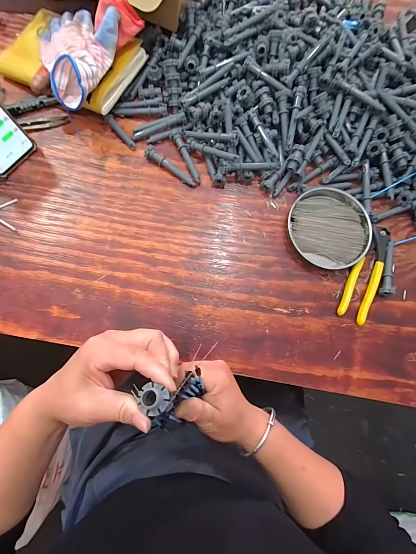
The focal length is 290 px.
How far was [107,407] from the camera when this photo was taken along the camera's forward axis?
0.225 meters

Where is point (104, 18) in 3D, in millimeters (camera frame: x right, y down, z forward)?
(-149, -372, 413)

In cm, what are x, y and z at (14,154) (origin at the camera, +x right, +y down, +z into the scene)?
(-29.5, -18.7, 43.7)

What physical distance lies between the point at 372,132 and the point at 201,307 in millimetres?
400

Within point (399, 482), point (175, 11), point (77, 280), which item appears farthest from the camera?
point (399, 482)

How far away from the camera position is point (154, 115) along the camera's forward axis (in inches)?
19.29

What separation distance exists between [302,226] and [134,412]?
367 mm

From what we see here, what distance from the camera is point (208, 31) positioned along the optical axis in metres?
0.491

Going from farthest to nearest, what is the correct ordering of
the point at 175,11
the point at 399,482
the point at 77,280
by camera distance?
the point at 399,482 → the point at 175,11 → the point at 77,280

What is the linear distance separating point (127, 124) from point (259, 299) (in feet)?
1.211

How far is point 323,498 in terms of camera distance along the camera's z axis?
296 millimetres

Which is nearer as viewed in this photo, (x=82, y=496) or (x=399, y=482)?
(x=82, y=496)

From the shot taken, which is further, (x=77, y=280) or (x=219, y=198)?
(x=219, y=198)

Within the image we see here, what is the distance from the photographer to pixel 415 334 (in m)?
0.448

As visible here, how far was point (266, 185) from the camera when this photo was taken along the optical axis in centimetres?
46.7

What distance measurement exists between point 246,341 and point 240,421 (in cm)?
15.1

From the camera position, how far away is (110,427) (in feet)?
1.619

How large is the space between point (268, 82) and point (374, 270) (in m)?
0.347

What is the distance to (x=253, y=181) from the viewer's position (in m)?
0.482

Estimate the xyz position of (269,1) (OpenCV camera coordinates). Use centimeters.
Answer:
(10.9, -48.8, 50.7)

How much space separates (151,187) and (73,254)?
0.162 metres

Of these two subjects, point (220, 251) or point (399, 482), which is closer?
point (220, 251)

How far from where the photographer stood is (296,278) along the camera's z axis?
1.487 feet
